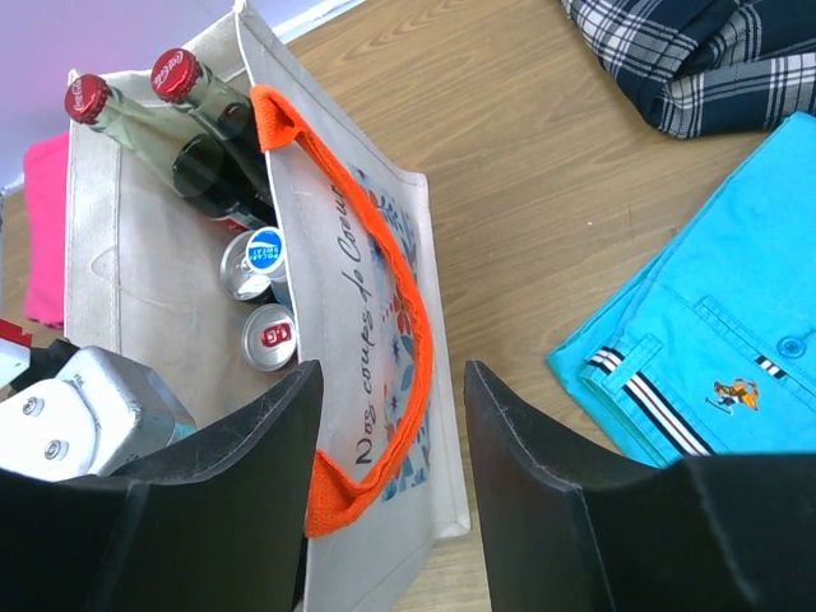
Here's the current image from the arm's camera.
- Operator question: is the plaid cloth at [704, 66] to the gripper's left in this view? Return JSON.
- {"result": false}
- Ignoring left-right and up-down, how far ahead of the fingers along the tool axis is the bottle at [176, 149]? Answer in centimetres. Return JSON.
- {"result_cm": 22.9}
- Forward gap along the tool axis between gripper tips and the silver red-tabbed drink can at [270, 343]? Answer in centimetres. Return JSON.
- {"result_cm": 14.3}
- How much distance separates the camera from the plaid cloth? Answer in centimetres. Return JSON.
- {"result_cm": 39.8}
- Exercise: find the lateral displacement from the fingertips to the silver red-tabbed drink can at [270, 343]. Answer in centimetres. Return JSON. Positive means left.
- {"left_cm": 9.9}
